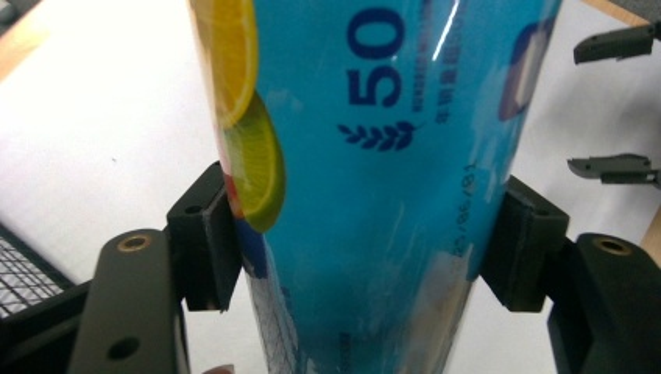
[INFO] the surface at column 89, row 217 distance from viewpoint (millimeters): 261
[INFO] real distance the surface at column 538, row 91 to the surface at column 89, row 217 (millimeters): 379
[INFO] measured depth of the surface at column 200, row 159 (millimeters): 272
